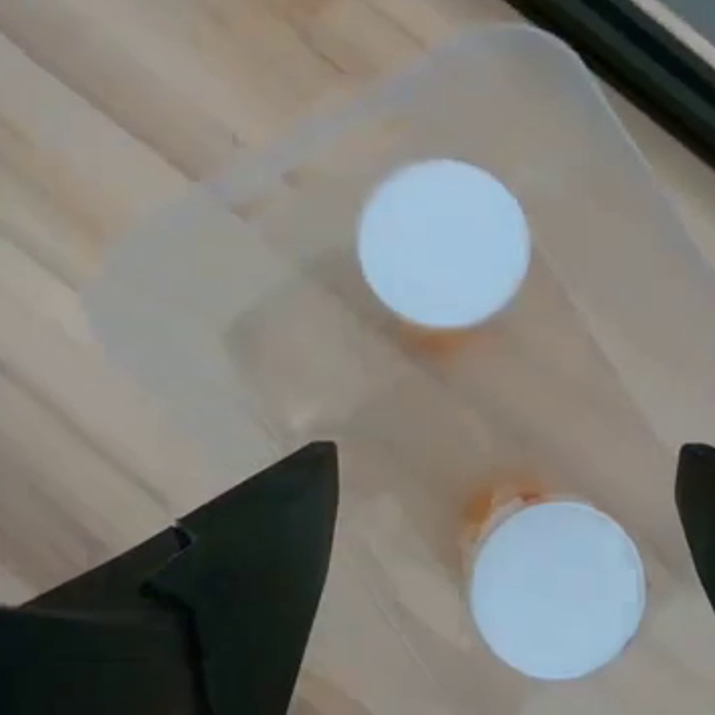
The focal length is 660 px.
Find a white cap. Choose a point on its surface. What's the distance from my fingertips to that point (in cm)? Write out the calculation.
Where the fingertips would meet: at (517, 467), depth ≈ 10.9 cm
White cap: at (560, 582), depth ≈ 16.5 cm
Ahead = object depth - fingertip depth = 16.5 - 10.9 = 5.6 cm
Right of the fingertips ≈ 1.6 cm
Down from the fingertips ≈ 3.9 cm
Straight-line distance = sqrt(ahead^2 + right^2 + down^2) = sqrt(5.6^2 + 1.6^2 + 3.9^2) = 7.0 cm
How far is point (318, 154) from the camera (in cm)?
24.3
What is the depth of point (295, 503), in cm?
8.4
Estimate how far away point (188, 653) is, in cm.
5.8
